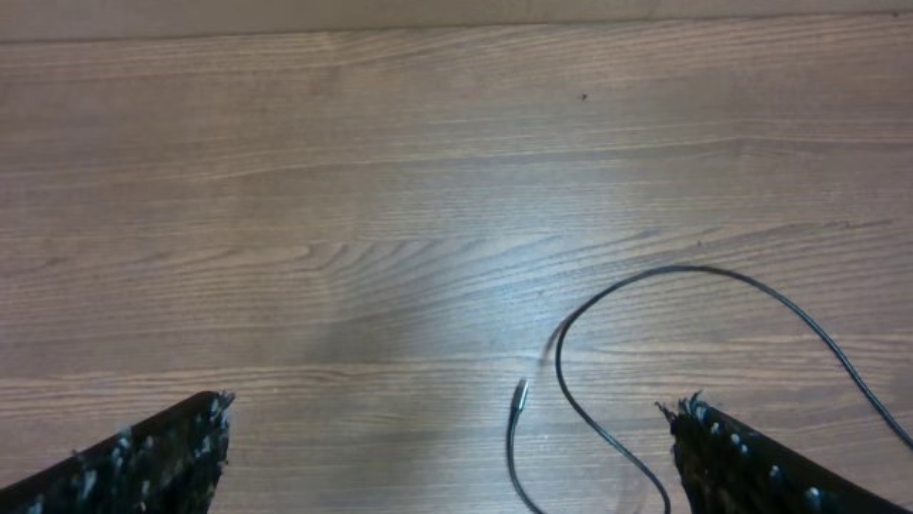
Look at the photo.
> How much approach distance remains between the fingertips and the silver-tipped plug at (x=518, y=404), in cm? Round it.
28 cm.
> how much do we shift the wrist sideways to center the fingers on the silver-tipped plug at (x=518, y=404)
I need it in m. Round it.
Right: 0.06 m.
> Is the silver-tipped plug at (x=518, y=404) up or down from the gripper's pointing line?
Down.
